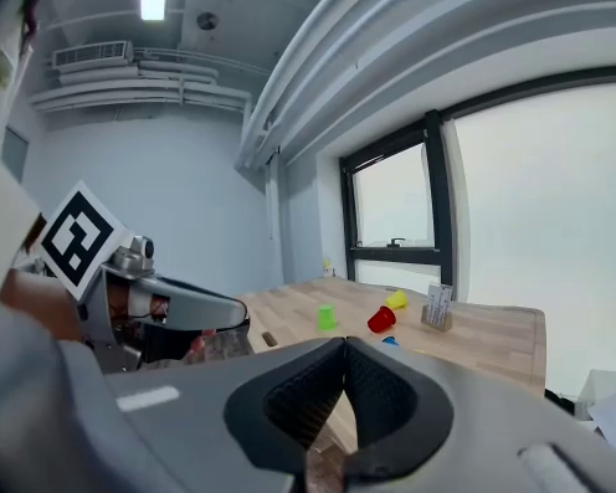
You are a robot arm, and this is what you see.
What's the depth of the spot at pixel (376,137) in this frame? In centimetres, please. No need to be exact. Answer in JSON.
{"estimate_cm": 123}
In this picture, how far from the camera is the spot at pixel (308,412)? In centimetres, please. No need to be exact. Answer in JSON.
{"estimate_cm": 8}
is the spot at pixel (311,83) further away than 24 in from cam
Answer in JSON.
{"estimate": true}
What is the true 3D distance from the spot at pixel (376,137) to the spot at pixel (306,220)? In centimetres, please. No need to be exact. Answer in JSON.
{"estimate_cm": 97}
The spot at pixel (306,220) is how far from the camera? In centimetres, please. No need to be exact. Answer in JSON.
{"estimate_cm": 181}
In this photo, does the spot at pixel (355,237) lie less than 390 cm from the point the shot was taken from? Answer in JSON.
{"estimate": true}
